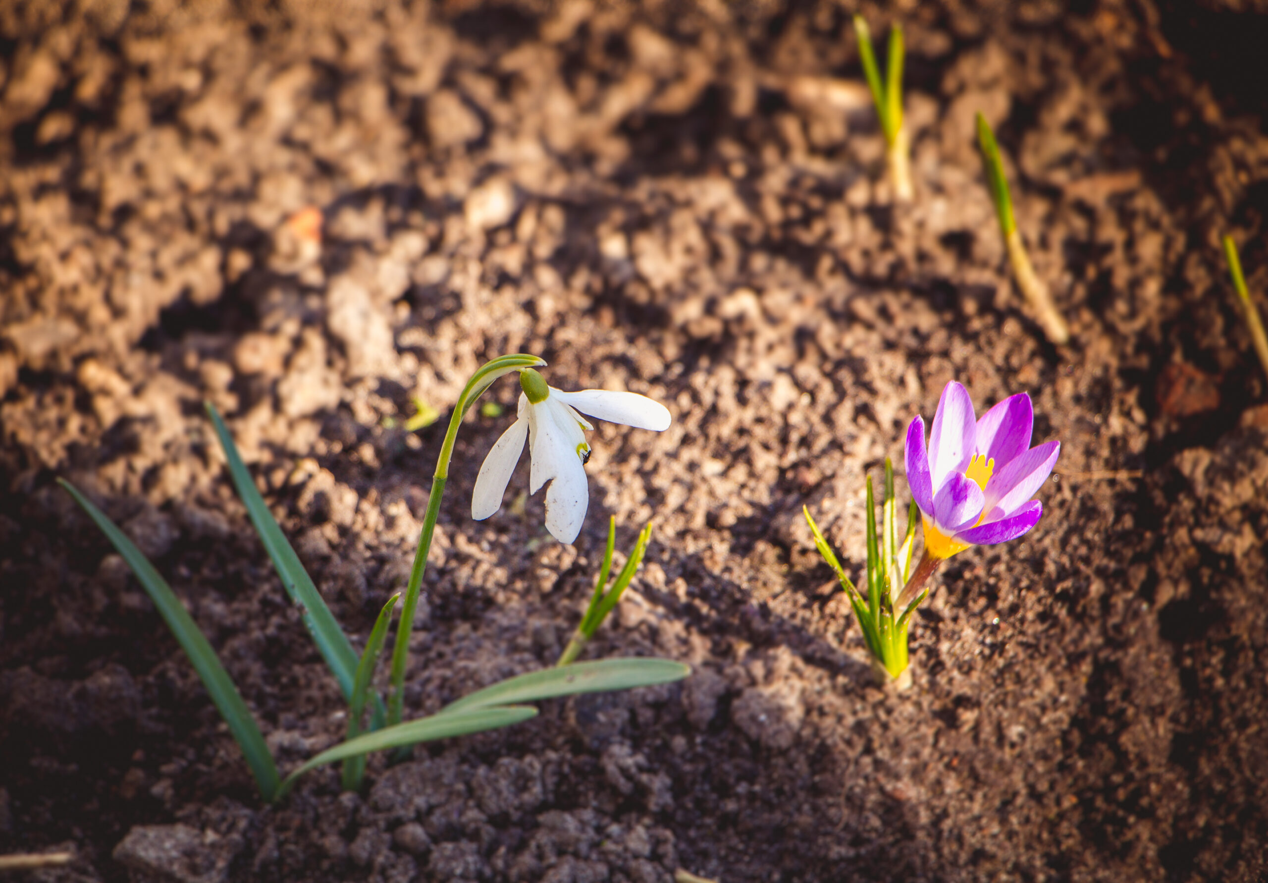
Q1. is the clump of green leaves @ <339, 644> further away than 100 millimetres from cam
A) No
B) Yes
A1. B

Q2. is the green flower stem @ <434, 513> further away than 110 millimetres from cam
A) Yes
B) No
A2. A

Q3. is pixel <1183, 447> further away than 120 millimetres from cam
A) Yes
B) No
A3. A

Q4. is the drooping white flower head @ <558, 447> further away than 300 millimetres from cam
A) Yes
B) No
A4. B

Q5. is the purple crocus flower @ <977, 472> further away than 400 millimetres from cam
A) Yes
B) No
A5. B

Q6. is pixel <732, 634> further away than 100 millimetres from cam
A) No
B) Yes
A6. B

